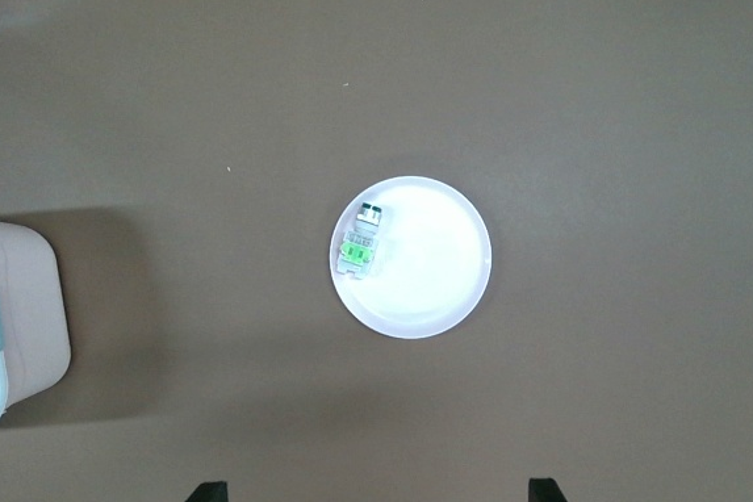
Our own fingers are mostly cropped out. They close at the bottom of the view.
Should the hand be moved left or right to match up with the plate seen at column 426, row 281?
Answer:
right
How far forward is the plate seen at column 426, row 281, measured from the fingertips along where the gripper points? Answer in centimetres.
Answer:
~43.5 cm
